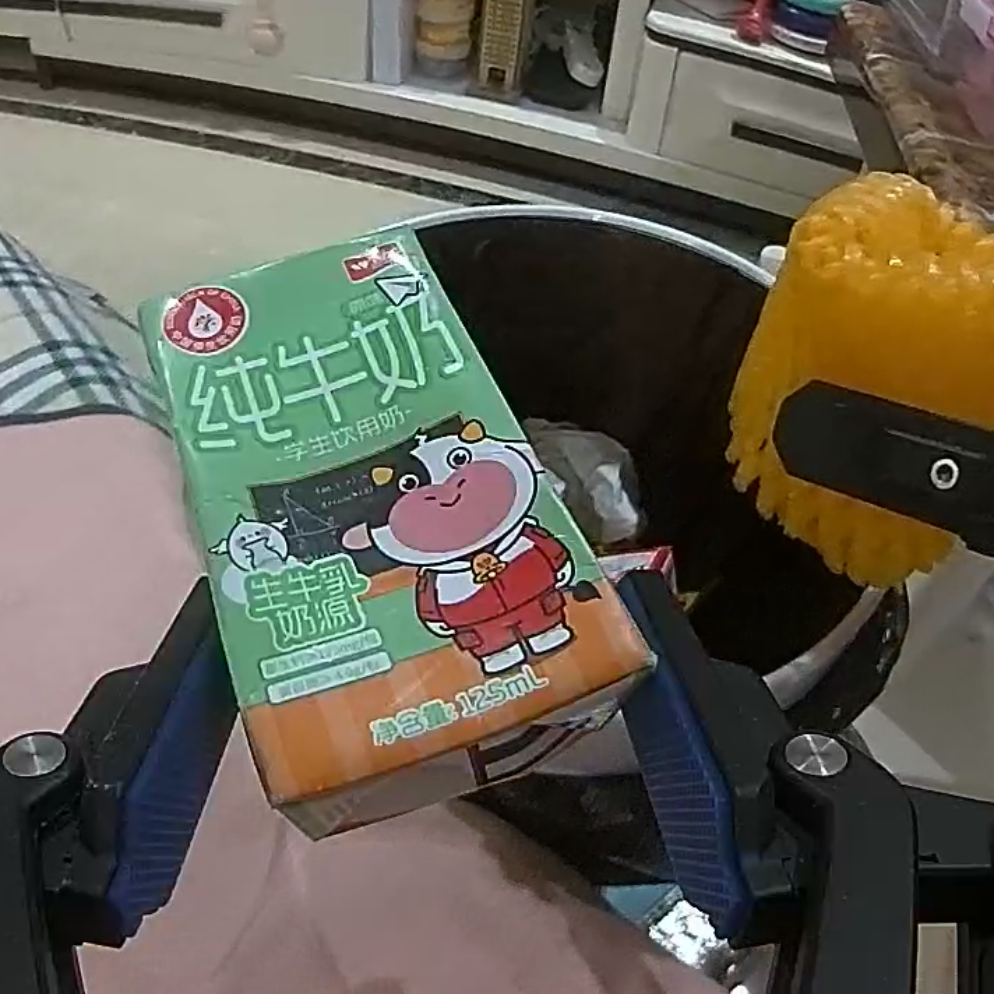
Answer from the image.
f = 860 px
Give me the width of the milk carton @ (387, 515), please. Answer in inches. approx. 1.7 in
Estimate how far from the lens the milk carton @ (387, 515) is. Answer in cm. approx. 10.4 cm
